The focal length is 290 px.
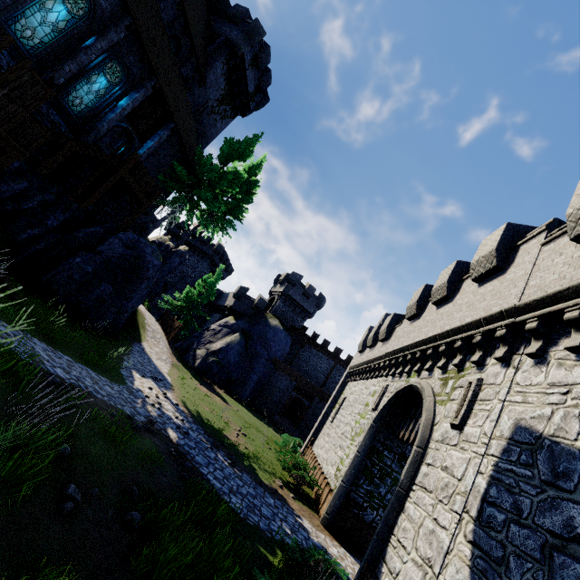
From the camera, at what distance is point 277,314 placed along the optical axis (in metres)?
39.8

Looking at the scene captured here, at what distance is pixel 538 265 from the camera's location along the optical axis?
301 inches

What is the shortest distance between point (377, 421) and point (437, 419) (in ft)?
15.5

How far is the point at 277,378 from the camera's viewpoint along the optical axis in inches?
1319

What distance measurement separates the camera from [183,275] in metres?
49.3

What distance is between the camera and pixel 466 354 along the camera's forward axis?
30.6ft

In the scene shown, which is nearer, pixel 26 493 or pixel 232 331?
pixel 26 493

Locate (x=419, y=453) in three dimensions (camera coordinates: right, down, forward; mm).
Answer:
(3723, 4715, 8359)

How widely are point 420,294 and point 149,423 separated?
44.6 feet

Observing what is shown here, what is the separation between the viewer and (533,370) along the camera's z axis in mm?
6414

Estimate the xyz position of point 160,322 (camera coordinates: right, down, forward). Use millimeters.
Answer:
(-14500, 3612, 32562)

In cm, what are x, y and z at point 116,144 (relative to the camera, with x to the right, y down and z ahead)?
(-1611, -1350, 2692)

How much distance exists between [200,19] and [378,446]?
3201 centimetres

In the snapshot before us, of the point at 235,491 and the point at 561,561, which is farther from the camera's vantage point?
the point at 235,491

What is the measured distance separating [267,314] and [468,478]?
33321 millimetres

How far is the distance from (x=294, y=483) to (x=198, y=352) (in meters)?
20.0

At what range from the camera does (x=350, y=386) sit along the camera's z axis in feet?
78.2

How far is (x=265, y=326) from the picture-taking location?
1427 inches

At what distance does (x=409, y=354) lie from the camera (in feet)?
43.8

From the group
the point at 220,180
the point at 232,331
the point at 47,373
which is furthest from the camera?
the point at 232,331

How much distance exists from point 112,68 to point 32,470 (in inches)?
755

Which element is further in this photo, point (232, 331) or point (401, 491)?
point (232, 331)

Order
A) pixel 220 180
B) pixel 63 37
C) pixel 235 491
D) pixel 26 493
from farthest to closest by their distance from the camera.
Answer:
pixel 220 180 → pixel 63 37 → pixel 235 491 → pixel 26 493
